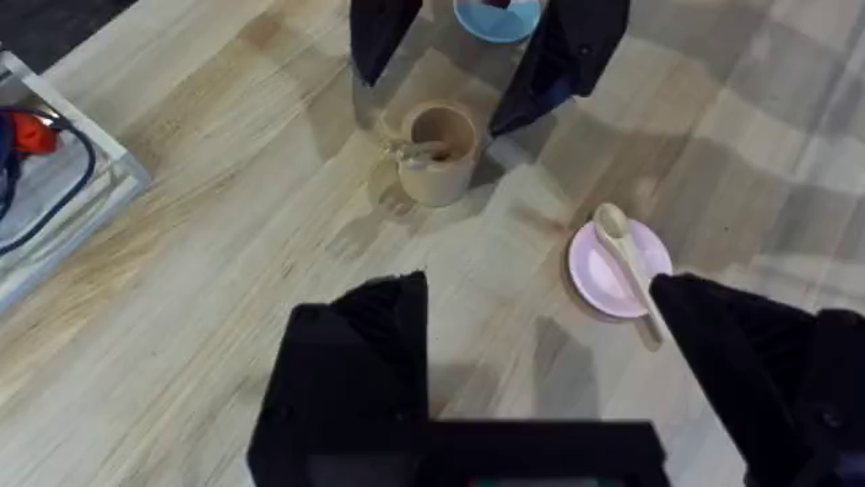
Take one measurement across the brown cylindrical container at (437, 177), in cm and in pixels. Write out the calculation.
True size ≈ 7.6 cm
Opposite edges: (434, 206), (442, 102)
Size in the image = √((442 − 434)² + (206 − 102)²) = 104 px
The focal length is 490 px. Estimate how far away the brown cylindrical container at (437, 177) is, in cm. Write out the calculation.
Depth = focal length × true size / size in the image = 490 × 7.6 / 104 = 35.8 cm
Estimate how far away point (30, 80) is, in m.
0.339
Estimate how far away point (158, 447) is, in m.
0.311
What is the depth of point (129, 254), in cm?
34.9
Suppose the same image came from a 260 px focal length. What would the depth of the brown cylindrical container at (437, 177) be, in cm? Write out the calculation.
Depth = focal length × true size / size in the image = 260 × 7.6 / 104 = 19.0 cm
